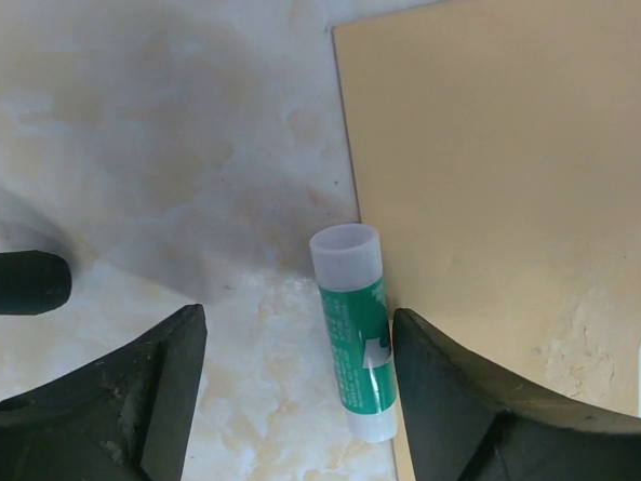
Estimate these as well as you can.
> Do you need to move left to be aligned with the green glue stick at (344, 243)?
No
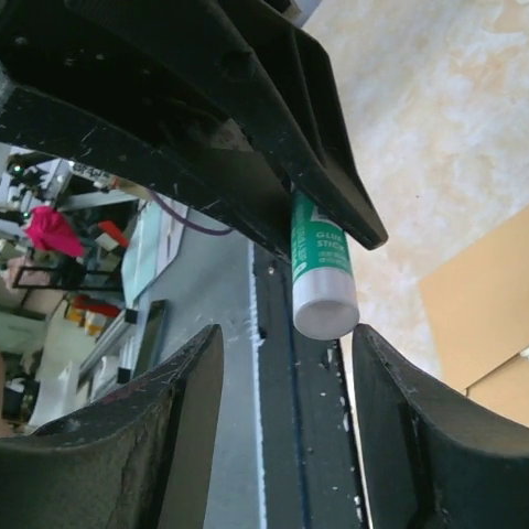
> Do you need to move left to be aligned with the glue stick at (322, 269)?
No
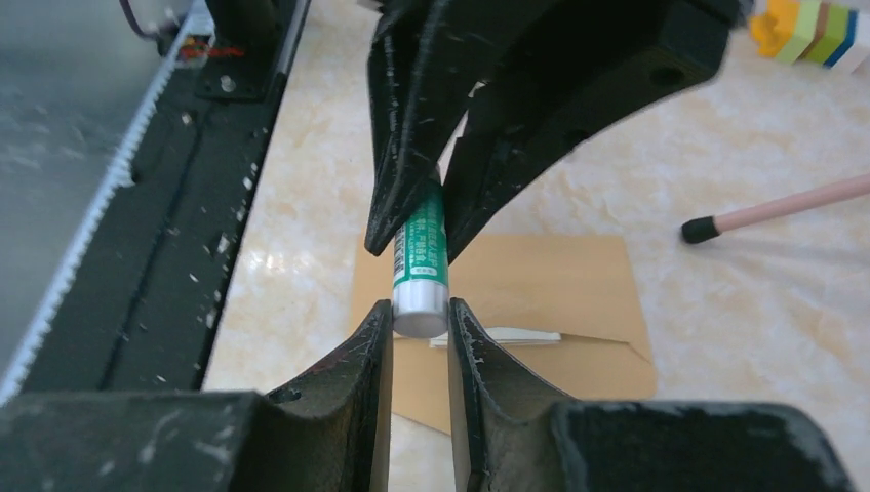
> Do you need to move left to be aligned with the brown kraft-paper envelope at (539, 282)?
No
